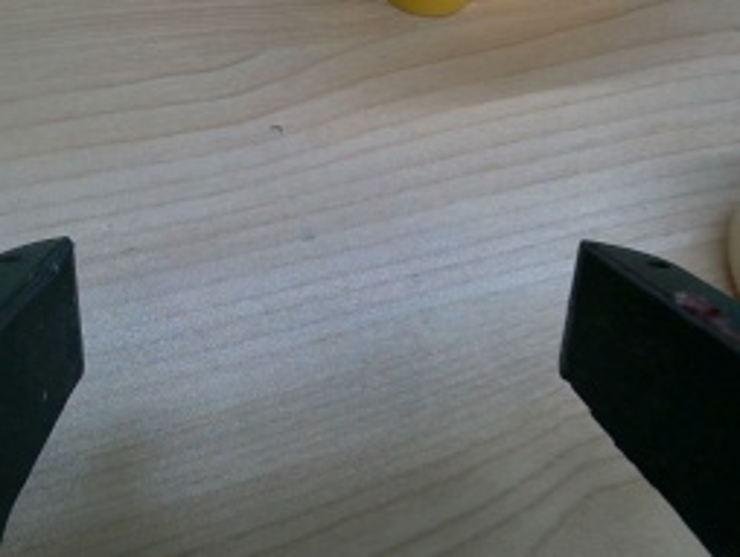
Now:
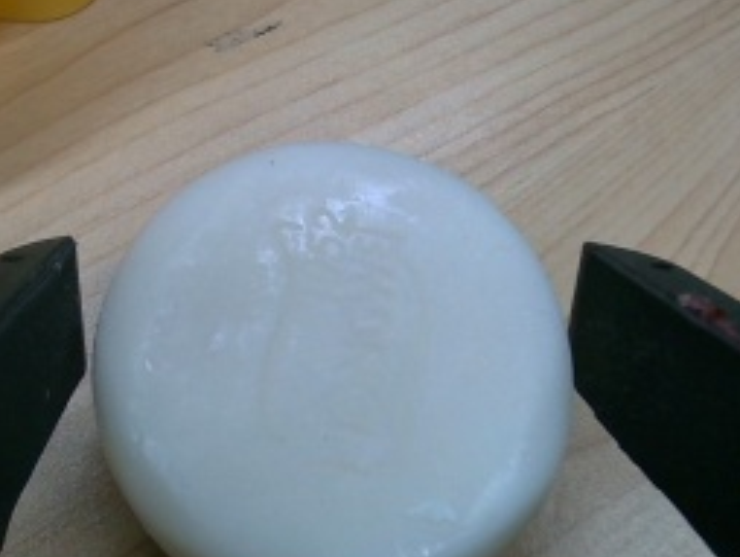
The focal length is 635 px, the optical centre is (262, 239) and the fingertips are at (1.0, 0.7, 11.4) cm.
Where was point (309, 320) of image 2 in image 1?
out of view
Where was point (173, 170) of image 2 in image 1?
[720, 109]
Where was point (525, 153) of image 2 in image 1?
out of view
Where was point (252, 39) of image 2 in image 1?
out of view
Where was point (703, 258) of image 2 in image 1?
out of view
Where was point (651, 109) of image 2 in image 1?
out of view
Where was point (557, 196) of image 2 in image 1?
out of view
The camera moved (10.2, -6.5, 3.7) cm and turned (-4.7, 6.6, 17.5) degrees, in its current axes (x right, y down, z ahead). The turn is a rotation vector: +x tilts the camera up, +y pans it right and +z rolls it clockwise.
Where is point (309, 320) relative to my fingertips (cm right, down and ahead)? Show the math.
In image 1: out of view, so can't triangulate
Estimated depth ≈ 7.2 cm
Right of the camera = (x − centre x) × depth ÷ focal length = (309 − 262) × 7.2 ÷ 635 = 0.5 cm
Down from the camera = (y − centre y) × depth ÷ focal length = (320 − 239) × 7.2 ÷ 635 = 0.9 cm
Offset = (right, down, depth) − fingertips = (0.5, 0.9, 7.2) − (1.0, 0.7, 11.4) = (-0.5, 0.2, -4.2) cm
Between the fingers? maybe
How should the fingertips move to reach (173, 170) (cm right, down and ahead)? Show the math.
In image 1: (720, 109)
Lens distortion: small
Corrected for the turn = (720, 109) rotated by (4.7, -6.6, -17.5) degrees = (565, -52)
Shift in x = 565 − 173 = 392 px
Pixels from centre = 565 − 262 = 303 px
Depth = (focal length × move right − pixels from centre × move ahead) ÷ shift = (635 × 10.2 − 303 × 3.7) ÷ 392 = (6477 − 1121.1) ÷ 392 = 5355.9 ÷ 392 = 13.7 cm
Right of the camera = (x − centre x) × depth ÷ focal length = (173 − 262) × 13.7 ÷ 635 = -1.9 cm
Down from the camera = (y − centre y) × depth ÷ focal length = (170 − 239) × 13.7 ÷ 635 = -1.5 cm
Offset = (right, down, depth) − fingertips = (-1.9, -1.5, 13.7) − (1.0, 0.7, 11.4) = (-2.9, -2.2, 2.3) cm
Between the fingers? no
